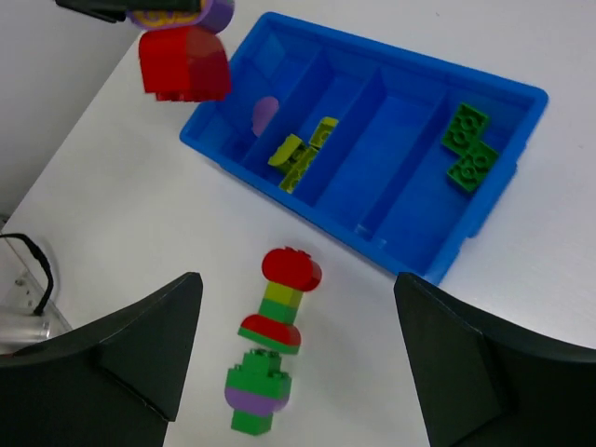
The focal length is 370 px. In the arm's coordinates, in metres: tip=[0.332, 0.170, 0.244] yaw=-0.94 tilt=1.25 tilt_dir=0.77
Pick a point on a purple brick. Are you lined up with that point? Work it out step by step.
Purple brick: pixel (259, 405)
Where the gripper would land if lowered straight down: (394, 332)
Offset right in the picture ≈ -0.137 m
Offset up in the picture ≈ -0.069 m
Picture right, in the arm's axes = (cos(yaw), sin(yaw)) = (cos(-0.94), sin(-0.94)) = (0.590, -0.808)
Picture up, in the arm's axes = (-sin(yaw), cos(yaw)) = (0.808, 0.590)
Move = offset right * picture right + offset up * picture up = -0.137 * (0.590, -0.808) + (-0.069) * (0.808, 0.590) = (-0.137, 0.070) m
Goal = tip + move = (0.332, 0.170) + (-0.137, 0.070) = (0.195, 0.240) m
Distance to move = sqrt((-0.137)^2 + 0.070^2) = 0.154 m
Lined up (within 0.02 m)? 0.154 >= 0.02, so no
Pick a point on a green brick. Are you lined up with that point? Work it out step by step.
Green brick: pixel (245, 423)
Where the gripper would land if lowered straight down: (394, 332)
Offset right in the picture ≈ -0.153 m
Offset up in the picture ≈ -0.086 m
Picture right, in the arm's axes = (cos(yaw), sin(yaw)) = (cos(-0.94), sin(-0.94)) = (0.590, -0.808)
Picture up, in the arm's axes = (-sin(yaw), cos(yaw)) = (0.808, 0.590)
Move = offset right * picture right + offset up * picture up = -0.153 * (0.590, -0.808) + (-0.086) * (0.808, 0.590) = (-0.160, 0.073) m
Goal = tip + move = (0.332, 0.170) + (-0.160, 0.073) = (0.172, 0.243) m
Distance to move = sqrt((-0.160)^2 + 0.073^2) = 0.176 m
Lined up (within 0.02 m)? 0.176 >= 0.02, so no
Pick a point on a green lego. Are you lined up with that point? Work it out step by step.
Green lego: pixel (468, 125)
Where the gripper would land if lowered straight down: (394, 332)
Offset right in the picture ≈ 0.100 m
Offset up in the picture ≈ 0.197 m
Picture right, in the arm's axes = (cos(yaw), sin(yaw)) = (cos(-0.94), sin(-0.94)) = (0.590, -0.808)
Picture up, in the arm's axes = (-sin(yaw), cos(yaw)) = (0.808, 0.590)
Move = offset right * picture right + offset up * picture up = 0.100 * (0.590, -0.808) + 0.197 * (0.808, 0.590) = (0.218, 0.035) m
Goal = tip + move = (0.332, 0.170) + (0.218, 0.035) = (0.550, 0.205) m
Distance to move = sqrt(0.218^2 + 0.035^2) = 0.221 m
Lined up (within 0.02 m)? 0.221 >= 0.02, so no
